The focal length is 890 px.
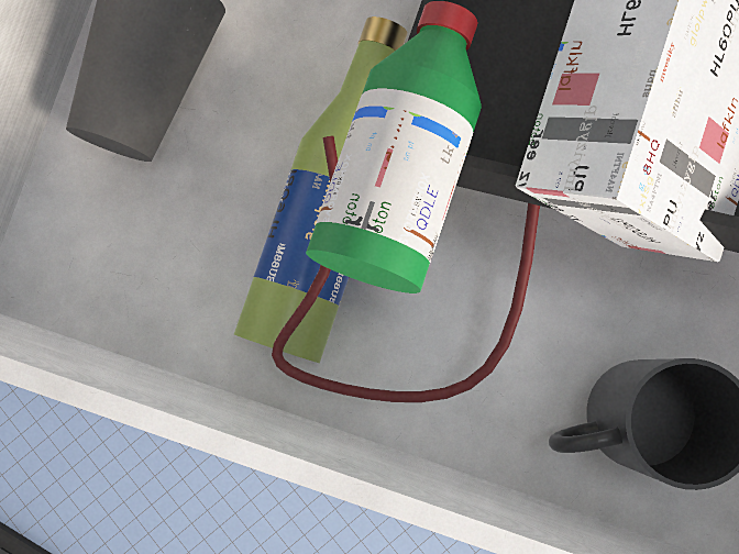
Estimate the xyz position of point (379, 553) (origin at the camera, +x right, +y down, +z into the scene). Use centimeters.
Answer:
(0.7, 18.8, 60.7)

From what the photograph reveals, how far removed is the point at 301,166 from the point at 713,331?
0.302 meters

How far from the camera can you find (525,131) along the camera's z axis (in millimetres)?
516

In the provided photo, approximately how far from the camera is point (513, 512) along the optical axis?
0.470 metres

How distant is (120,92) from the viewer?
1.851 feet

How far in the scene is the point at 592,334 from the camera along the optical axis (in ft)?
2.023

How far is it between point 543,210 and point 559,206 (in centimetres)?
15.9

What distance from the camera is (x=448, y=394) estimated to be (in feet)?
1.749

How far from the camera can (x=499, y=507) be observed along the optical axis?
0.475m

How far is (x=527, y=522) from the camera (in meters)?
0.448

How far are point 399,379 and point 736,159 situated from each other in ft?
0.851

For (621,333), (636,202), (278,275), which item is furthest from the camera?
(621,333)

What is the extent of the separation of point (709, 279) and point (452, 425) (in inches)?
8.02

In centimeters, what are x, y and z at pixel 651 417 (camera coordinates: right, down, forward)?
(19.0, 9.5, 60.6)

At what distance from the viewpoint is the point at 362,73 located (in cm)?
59.2

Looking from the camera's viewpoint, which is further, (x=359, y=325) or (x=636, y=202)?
(x=359, y=325)
